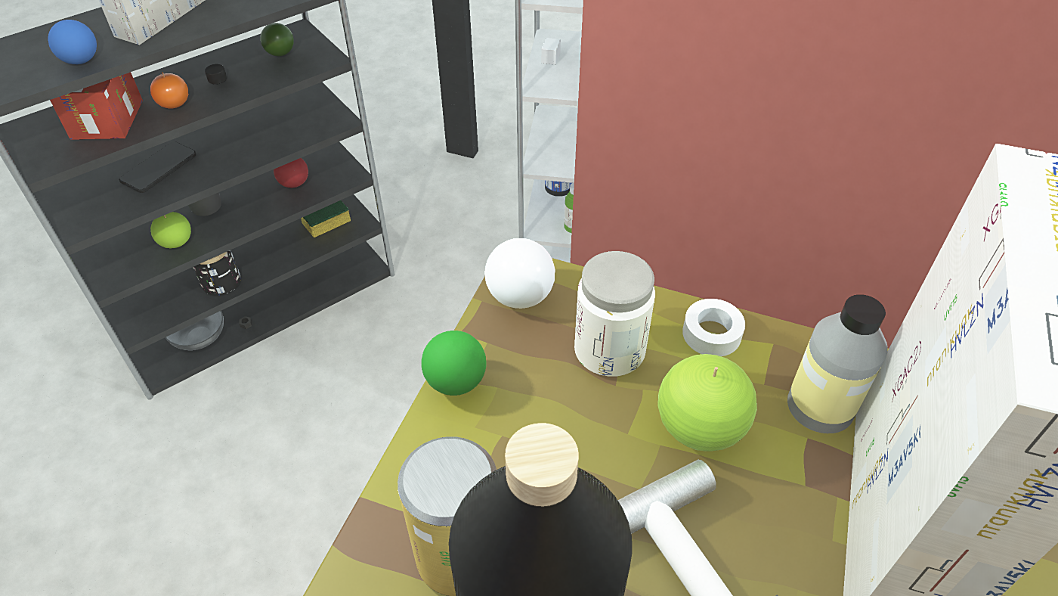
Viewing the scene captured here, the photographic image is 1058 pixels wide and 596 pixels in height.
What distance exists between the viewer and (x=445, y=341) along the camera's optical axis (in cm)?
70.3

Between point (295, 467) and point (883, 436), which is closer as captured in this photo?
point (883, 436)

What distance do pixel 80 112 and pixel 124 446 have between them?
2.366 ft

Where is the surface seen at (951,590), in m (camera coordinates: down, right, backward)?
(0.179, 0.259, -0.508)

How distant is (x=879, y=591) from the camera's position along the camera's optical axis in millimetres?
535

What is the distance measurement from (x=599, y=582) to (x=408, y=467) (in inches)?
8.31

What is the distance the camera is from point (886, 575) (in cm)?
51.9

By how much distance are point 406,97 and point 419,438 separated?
2.047 metres

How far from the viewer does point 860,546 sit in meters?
0.598

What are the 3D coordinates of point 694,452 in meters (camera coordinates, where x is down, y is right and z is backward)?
(0.130, 0.139, -0.695)

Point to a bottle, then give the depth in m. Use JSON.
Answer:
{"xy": [839, 366], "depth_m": 0.643}

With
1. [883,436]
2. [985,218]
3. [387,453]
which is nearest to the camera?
[985,218]

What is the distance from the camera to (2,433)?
1.779 meters

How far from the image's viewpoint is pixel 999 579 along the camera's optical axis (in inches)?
19.05

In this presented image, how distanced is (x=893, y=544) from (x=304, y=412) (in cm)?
148.3

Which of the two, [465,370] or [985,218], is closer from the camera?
[985,218]

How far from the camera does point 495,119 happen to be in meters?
2.516

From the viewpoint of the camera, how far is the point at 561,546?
353 mm
